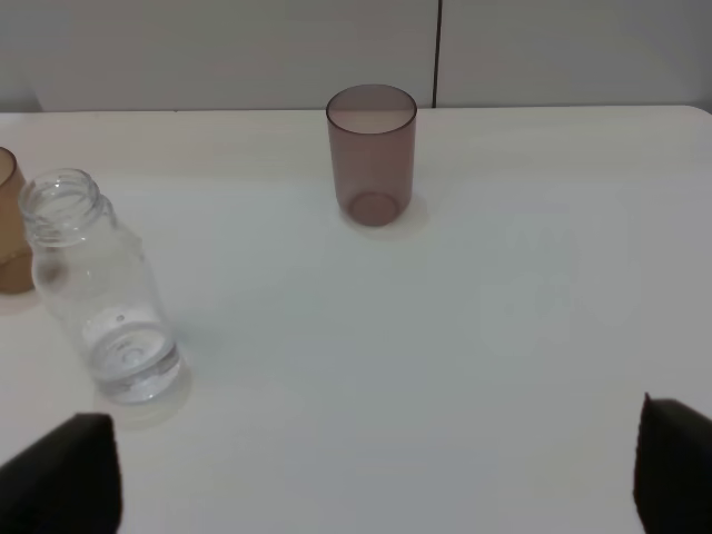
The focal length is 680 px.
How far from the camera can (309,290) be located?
509 mm

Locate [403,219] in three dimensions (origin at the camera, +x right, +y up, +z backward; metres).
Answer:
(0.037, 0.041, -0.562)

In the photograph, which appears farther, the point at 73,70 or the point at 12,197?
the point at 73,70

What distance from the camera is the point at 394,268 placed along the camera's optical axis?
52.2 cm

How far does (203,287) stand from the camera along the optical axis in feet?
1.683

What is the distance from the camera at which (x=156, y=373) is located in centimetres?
44.1

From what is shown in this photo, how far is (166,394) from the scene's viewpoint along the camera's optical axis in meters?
0.448

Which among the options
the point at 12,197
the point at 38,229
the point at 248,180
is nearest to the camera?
the point at 38,229

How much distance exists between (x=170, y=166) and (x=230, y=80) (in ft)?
0.374

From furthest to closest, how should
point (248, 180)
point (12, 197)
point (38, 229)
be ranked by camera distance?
point (248, 180) → point (12, 197) → point (38, 229)

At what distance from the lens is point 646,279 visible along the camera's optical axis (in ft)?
1.667

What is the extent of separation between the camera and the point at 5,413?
1.448 ft

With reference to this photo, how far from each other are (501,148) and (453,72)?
0.092m

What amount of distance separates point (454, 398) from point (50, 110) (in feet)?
1.700

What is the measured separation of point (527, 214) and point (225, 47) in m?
0.324

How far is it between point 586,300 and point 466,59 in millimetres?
276

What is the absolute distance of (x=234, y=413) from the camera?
436 millimetres

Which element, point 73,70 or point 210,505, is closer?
point 210,505

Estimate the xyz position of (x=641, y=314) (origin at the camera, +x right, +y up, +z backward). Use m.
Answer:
(0.201, -0.033, -0.485)

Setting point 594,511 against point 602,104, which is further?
point 602,104

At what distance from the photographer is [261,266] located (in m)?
0.528

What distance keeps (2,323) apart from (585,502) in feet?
1.346

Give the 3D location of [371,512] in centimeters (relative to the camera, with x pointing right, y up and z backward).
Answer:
(0.7, -13.9, -38.9)
